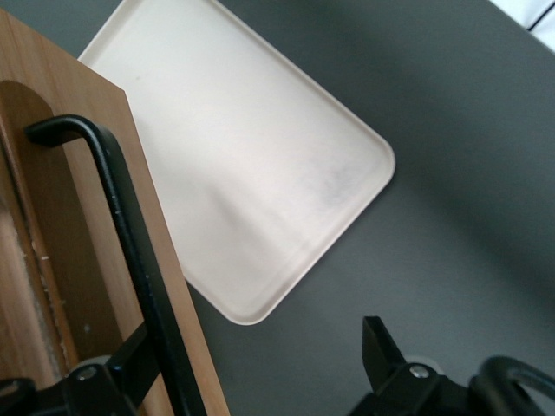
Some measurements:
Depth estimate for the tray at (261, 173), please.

15.4 inches

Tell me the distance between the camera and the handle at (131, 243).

5.0 inches

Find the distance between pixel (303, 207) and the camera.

15.2 inches

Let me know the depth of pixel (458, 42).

14.3 inches

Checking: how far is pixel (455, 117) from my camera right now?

14.3 inches

